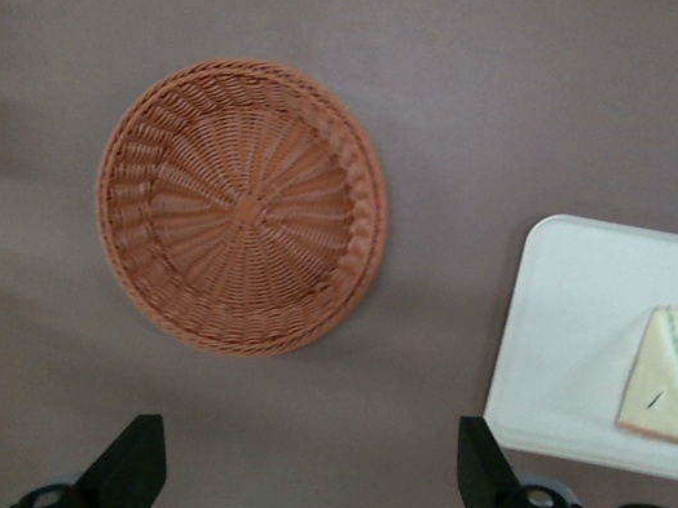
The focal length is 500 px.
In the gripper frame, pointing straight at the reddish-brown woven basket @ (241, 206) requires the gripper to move up.
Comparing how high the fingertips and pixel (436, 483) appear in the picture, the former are higher.
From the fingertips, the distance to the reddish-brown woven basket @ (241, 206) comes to 15.8 in.
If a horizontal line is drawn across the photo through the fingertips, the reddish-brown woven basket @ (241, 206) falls above it.
